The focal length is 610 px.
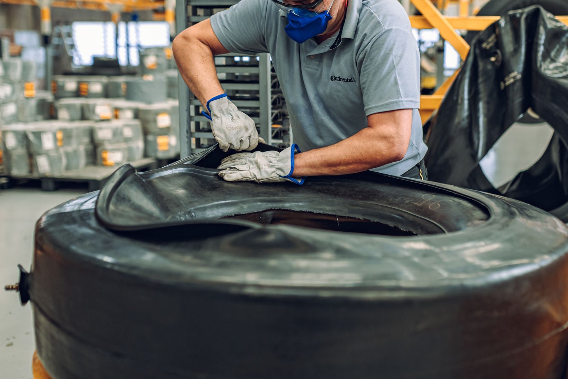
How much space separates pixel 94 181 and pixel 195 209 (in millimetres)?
4406

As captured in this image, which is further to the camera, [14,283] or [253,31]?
[14,283]

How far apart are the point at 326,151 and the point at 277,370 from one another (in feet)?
2.65

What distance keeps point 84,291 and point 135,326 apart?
11cm

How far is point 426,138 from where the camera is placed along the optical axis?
2.81 metres

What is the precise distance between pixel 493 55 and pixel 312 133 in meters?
1.15

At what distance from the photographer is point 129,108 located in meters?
6.48

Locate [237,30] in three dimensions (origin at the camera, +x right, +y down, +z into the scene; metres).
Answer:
(-0.15, -0.51, 1.97)

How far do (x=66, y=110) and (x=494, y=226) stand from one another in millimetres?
6036

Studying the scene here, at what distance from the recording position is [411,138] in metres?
1.89

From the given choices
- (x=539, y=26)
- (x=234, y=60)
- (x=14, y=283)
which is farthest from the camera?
(x=14, y=283)

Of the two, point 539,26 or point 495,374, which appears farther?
point 539,26

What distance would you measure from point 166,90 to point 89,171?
2.24 meters

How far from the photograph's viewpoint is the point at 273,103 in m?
3.02

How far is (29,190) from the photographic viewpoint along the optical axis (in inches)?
228

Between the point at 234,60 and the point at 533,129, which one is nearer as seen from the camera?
the point at 234,60

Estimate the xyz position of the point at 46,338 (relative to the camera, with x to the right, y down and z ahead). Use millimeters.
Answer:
(-397, 249, 1069)

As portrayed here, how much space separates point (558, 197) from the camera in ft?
8.88

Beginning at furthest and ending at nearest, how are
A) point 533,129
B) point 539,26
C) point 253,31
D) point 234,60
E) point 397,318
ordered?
1. point 533,129
2. point 234,60
3. point 539,26
4. point 253,31
5. point 397,318

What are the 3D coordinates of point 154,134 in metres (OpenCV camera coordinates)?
(-1.35, -0.57, 6.48)

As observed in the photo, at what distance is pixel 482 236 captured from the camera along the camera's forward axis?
1.00m

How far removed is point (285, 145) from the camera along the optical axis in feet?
10.1

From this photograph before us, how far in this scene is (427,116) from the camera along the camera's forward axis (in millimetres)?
2998
